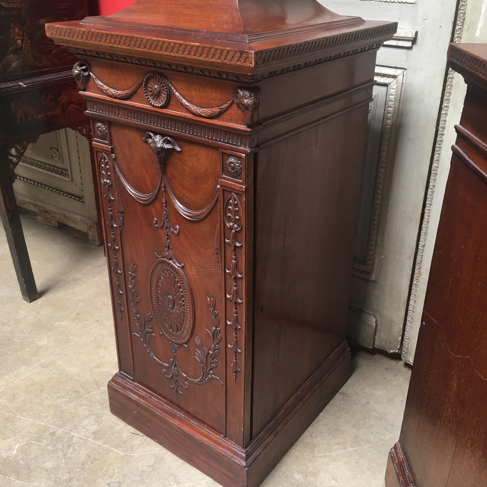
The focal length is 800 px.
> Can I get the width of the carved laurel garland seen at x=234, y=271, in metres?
Approximately 0.035 m.
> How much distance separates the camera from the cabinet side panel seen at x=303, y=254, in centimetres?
173.4 cm, roughly.
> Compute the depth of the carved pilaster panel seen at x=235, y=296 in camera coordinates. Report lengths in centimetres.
Maybe 159.8 cm.
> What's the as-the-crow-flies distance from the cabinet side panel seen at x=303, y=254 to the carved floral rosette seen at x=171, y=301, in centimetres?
roughly 30.4 cm
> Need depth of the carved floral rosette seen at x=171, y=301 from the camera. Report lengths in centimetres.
About 173.8 cm from the camera.
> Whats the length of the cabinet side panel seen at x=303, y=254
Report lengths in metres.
Best guess, 0.707 m.
